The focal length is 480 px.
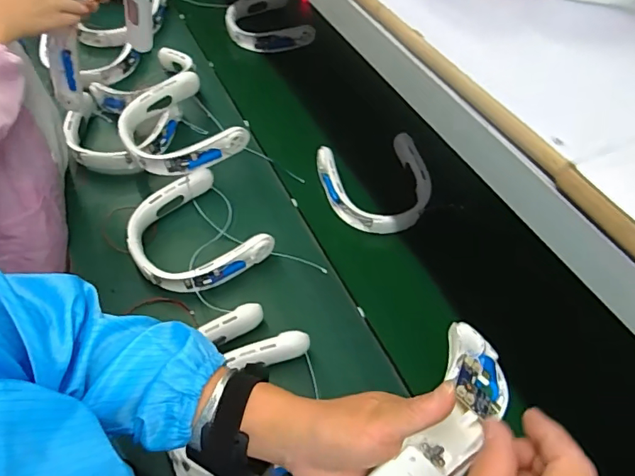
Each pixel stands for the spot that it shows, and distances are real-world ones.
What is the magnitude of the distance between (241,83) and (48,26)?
0.666 meters

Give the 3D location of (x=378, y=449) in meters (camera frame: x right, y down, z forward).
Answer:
(0.040, 0.141, 0.327)

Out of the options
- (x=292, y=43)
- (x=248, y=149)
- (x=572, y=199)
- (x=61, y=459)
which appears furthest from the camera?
(x=292, y=43)

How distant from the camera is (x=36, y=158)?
0.701 meters

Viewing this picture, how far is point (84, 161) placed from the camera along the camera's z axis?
0.913 meters

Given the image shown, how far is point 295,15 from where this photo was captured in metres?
1.276

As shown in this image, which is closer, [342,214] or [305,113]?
[342,214]

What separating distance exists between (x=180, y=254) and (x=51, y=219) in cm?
21.1

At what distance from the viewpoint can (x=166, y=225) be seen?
85.9 cm

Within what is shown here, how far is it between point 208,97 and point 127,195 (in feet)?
1.017

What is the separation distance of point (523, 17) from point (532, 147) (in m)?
0.186

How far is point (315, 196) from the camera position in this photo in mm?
959

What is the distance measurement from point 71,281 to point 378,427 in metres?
0.270

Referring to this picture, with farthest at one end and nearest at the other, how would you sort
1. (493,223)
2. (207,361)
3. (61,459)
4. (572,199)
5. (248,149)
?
(248,149)
(493,223)
(207,361)
(572,199)
(61,459)

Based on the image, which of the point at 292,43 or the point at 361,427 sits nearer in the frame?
the point at 361,427

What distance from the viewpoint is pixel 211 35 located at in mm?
1288

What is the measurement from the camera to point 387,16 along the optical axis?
0.425 metres

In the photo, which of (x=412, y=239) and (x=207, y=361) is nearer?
(x=207, y=361)

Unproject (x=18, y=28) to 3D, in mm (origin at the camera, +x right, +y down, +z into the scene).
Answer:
(-399, -280, 610)

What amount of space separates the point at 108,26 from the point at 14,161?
60.3 centimetres

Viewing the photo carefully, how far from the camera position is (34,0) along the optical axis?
1.931ft

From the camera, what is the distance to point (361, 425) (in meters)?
0.326

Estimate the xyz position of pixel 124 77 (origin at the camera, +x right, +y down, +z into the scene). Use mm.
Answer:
(-461, -384, 1109)
